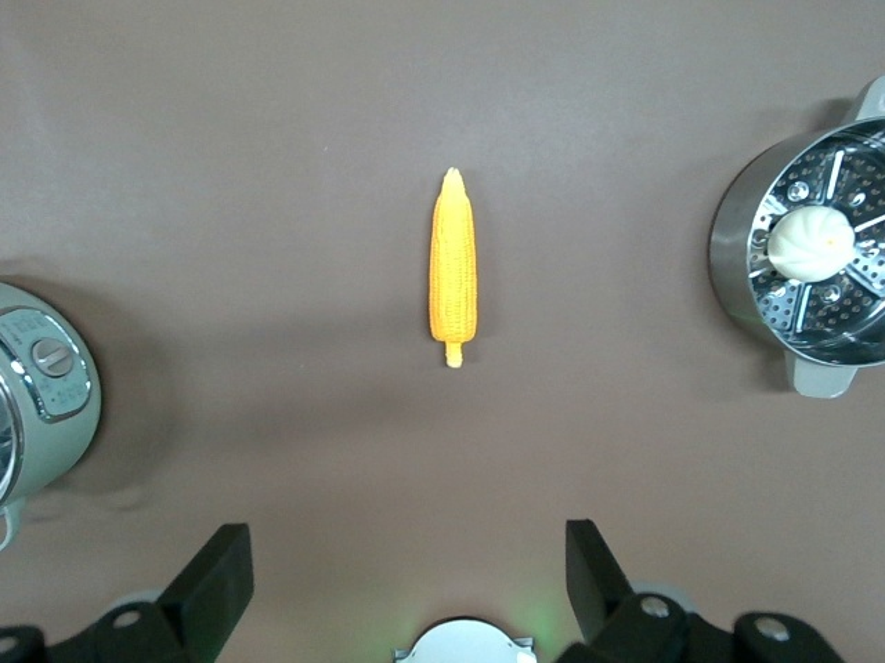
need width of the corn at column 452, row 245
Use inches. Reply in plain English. The span of the corn at column 452, row 245 from edge to edge is 1.8 in.
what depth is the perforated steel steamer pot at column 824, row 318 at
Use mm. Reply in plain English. Relative to the camera, the perforated steel steamer pot at column 824, row 318 sits at a depth of 584 mm.
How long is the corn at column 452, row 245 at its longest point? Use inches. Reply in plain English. Measured along its longest side, the corn at column 452, row 245 is about 8.2 in.
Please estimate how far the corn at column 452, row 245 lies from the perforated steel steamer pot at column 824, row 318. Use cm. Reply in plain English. Straight-line distance, the corn at column 452, row 245 to the perforated steel steamer pot at column 824, row 318: 41.9 cm.
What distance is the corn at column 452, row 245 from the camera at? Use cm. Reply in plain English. In this image, the depth of the corn at column 452, row 245 is roughly 53.7 cm.
